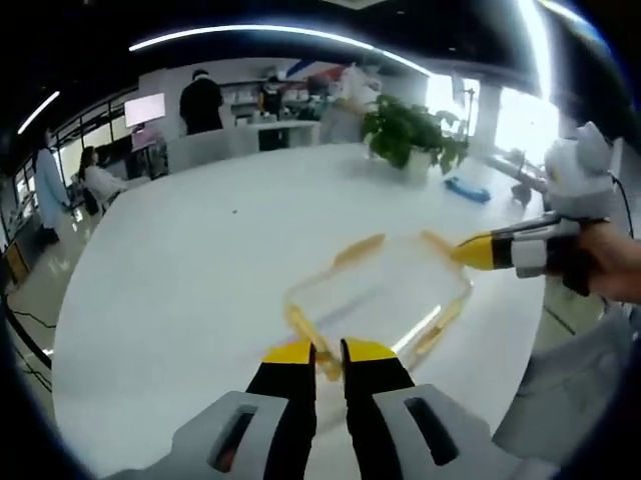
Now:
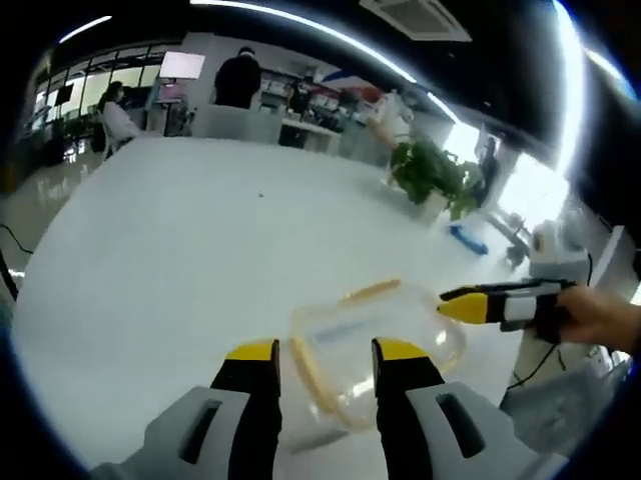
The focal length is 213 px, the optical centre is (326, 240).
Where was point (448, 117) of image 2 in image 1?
[418, 72]
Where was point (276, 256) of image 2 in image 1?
[253, 268]
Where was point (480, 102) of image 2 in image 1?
[445, 50]
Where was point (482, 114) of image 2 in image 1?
[451, 61]
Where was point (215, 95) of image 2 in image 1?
[185, 125]
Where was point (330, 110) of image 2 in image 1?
[303, 101]
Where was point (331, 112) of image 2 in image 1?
[305, 103]
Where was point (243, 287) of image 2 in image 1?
[224, 307]
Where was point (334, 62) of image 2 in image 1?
[290, 55]
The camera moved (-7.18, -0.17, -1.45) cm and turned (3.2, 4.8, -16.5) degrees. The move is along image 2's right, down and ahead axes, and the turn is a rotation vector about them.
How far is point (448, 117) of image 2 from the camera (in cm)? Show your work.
Match in image 1: (418, 72)
Lens distortion: too large to triangulate
Estimated depth ≈ 423.4 cm
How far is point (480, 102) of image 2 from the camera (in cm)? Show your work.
Match in image 1: (445, 50)
Lens distortion: too large to triangulate
Estimated depth ≈ 286.6 cm
